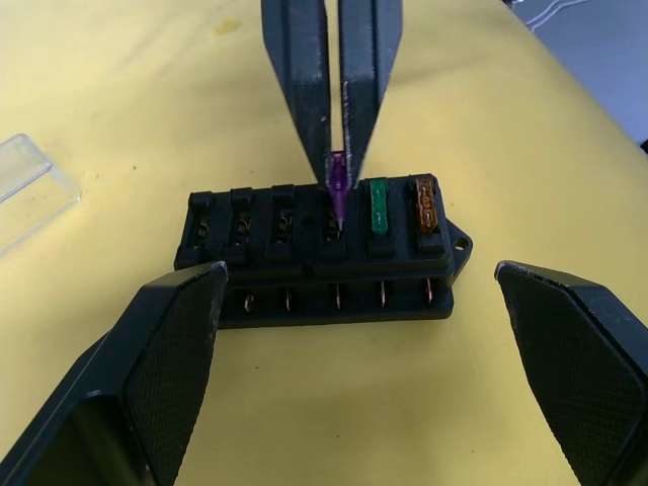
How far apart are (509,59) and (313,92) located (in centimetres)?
15.9

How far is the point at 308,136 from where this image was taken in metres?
0.109

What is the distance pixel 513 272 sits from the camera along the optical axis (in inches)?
3.69

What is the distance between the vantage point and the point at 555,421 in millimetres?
78

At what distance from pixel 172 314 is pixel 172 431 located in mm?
21

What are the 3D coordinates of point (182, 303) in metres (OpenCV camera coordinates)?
(-0.027, 0.011, 0.074)

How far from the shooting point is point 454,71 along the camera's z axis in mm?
209

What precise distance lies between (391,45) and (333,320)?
9.1 centimetres

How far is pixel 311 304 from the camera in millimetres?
146

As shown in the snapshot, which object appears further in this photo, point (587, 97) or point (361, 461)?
point (587, 97)

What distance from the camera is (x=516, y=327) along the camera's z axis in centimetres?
9.4

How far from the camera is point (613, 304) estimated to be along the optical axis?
7.0 centimetres

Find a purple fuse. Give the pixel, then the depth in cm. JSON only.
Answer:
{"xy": [336, 186], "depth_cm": 12.0}

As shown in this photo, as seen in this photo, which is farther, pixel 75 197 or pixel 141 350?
pixel 75 197

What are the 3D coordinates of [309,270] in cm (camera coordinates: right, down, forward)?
(-0.5, 0.9, 13.4)

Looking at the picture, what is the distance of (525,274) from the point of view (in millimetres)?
88

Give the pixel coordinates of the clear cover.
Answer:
(25, 186)

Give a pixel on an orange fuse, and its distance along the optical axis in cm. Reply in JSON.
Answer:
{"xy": [423, 205], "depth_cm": 13.4}

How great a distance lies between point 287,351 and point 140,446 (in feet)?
0.281

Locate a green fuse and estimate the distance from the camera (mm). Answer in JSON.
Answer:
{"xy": [377, 207], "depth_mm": 137}

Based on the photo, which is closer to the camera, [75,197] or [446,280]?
[446,280]
